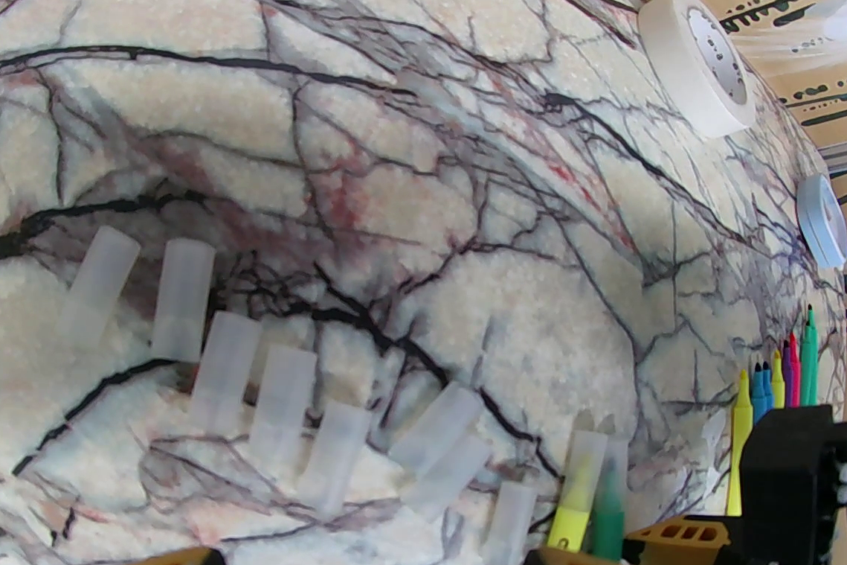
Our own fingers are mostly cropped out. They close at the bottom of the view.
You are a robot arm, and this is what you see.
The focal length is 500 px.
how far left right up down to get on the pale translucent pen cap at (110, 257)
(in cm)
Left: 7.0 centimeters; up: 4.2 centimeters
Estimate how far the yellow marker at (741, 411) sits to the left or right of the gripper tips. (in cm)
Right: 26.2 centimeters
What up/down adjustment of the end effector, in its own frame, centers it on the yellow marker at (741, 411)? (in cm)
Down: 8.8 centimeters
